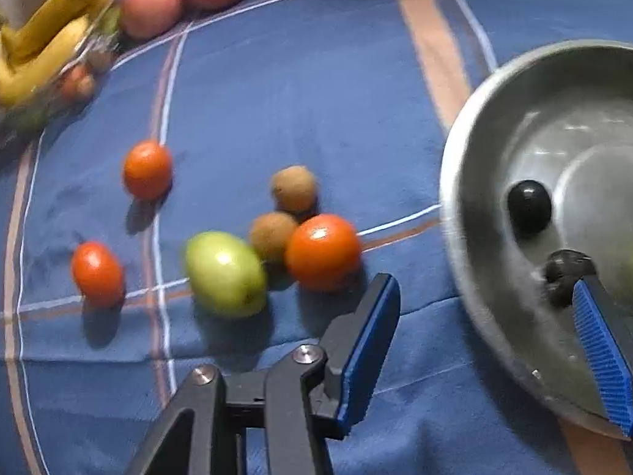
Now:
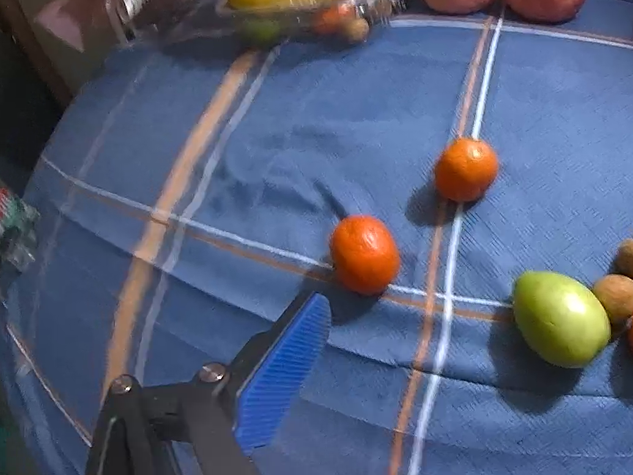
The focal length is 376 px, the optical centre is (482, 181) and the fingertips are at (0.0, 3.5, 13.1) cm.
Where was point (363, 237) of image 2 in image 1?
[86, 261]
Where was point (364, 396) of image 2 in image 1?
[138, 397]
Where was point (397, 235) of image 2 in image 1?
[123, 250]
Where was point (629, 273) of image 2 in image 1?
[283, 207]
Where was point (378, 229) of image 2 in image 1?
[95, 249]
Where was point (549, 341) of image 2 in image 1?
[209, 298]
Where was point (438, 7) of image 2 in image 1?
[141, 36]
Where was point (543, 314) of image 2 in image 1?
[196, 274]
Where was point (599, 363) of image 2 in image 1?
[284, 307]
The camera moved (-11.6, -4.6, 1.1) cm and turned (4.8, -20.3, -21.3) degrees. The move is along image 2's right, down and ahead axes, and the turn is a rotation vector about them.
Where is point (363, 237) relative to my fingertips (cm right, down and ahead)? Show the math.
Match in image 1: (86, 261)
Lens distortion: too large to triangulate
Estimated depth: about 17.4 cm
Right of the camera: about -5.7 cm
Down from the camera: about 2.7 cm
Offset = (right, down, depth) - fingertips = (-5.7, 2.7, 17.4) - (0.0, 3.5, 13.1) = (-5.7, -0.8, 4.3) cm
Is that point where the fingertips would close? no
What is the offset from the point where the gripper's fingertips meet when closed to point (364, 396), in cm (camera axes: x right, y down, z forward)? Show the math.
Match in image 1: (138, 397)
Lens distortion: too large to triangulate
Estimated depth: about 16.3 cm
Right of the camera: about -6.0 cm
Down from the camera: about 11.0 cm
Offset = (right, down, depth) - fingertips = (-6.0, 11.0, 16.3) - (0.0, 3.5, 13.1) = (-6.0, 7.5, 3.2) cm
Is that point where the fingertips would close? no
